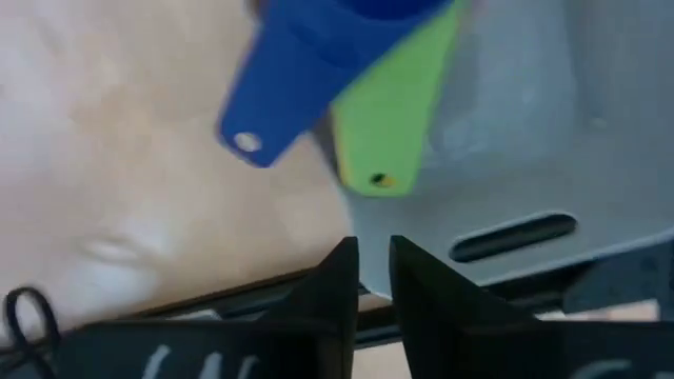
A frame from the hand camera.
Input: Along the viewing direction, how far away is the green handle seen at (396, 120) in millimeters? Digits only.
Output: 130
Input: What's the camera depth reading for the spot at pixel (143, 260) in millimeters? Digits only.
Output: 278
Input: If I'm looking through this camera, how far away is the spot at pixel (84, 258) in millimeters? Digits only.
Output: 287
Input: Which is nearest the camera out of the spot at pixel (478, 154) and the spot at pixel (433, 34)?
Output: spot at pixel (433, 34)
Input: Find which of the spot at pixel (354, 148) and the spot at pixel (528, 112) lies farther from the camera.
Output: spot at pixel (528, 112)
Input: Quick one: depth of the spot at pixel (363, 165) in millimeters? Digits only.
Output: 147
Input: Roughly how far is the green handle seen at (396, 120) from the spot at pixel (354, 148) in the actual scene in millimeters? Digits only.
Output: 21
